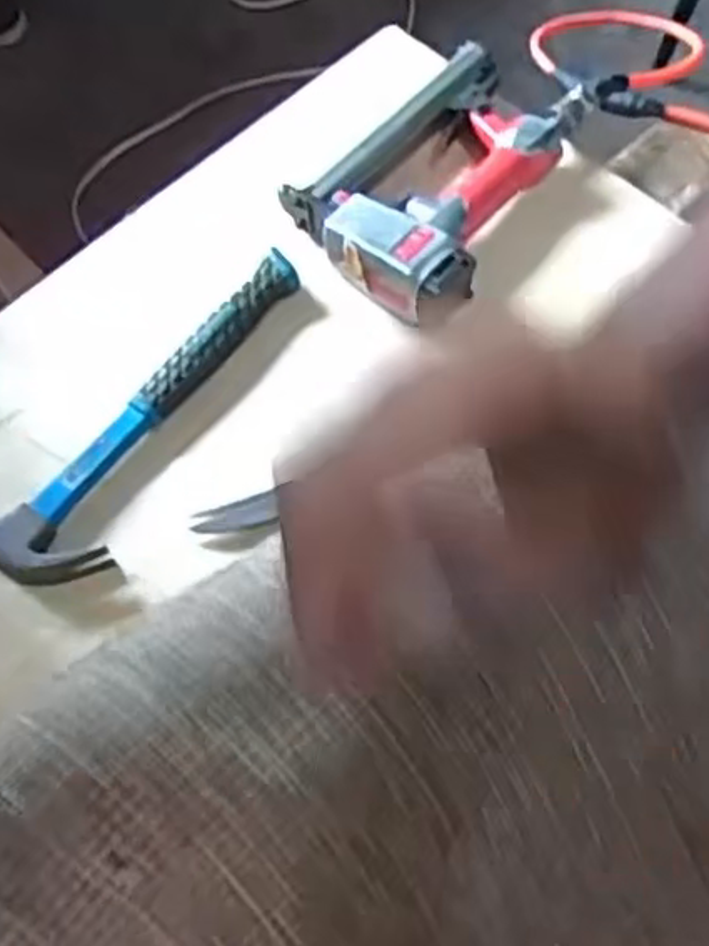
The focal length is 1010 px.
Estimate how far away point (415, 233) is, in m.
0.66
